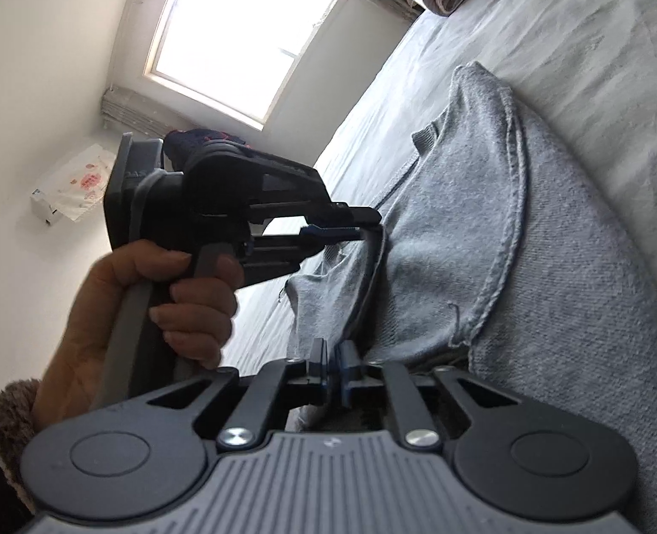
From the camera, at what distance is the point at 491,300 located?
0.137 m

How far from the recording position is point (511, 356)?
115 mm

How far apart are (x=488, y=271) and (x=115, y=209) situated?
22.2cm

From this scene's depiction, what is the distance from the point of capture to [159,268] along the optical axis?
0.527 feet

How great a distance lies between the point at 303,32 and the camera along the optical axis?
1917 mm

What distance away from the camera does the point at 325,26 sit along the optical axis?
5.758 ft

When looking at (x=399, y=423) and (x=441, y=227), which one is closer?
(x=399, y=423)

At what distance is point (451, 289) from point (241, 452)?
0.144m

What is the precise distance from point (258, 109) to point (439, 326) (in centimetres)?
275.3

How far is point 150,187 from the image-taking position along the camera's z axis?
0.541ft

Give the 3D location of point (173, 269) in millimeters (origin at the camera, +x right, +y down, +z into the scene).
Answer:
(-88, 1, 165)

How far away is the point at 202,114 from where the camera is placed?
8.041ft

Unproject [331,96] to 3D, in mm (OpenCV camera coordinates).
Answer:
(16, -1289, 2136)

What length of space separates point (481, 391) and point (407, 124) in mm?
449

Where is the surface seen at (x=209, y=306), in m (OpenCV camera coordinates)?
(-0.069, 0.022, 0.173)

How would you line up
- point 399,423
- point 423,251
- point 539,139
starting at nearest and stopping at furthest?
point 399,423 → point 539,139 → point 423,251

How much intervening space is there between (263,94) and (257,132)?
1.131 ft

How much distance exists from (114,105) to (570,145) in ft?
11.179

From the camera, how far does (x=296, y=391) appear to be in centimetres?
9.7

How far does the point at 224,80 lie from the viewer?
2.282 meters

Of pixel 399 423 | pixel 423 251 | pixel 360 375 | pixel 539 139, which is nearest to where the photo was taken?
pixel 399 423

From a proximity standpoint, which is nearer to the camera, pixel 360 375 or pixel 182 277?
pixel 360 375

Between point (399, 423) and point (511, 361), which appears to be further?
point (511, 361)
